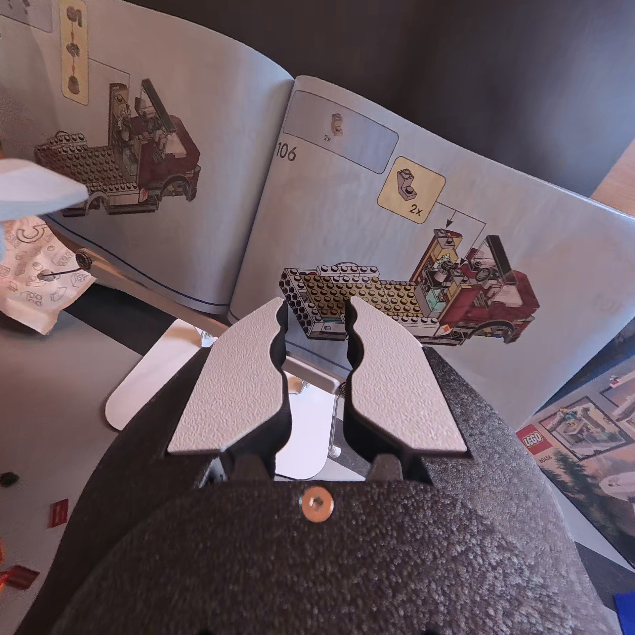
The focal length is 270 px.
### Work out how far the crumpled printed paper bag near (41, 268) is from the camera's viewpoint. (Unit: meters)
The crumpled printed paper bag near (41, 268) has a depth from the camera of 0.289 meters.

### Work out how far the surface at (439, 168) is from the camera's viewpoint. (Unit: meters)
The surface at (439, 168) has a depth from the camera of 0.113 meters.

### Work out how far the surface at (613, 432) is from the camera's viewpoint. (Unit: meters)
The surface at (613, 432) has a depth from the camera of 0.283 meters.

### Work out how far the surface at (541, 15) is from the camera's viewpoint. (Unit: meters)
The surface at (541, 15) has a depth from the camera of 0.100 meters.

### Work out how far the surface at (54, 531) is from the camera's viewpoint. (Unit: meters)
The surface at (54, 531) has a depth from the camera of 0.193 meters.

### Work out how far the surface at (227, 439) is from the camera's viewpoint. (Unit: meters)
The surface at (227, 439) has a depth from the camera of 0.064 meters.

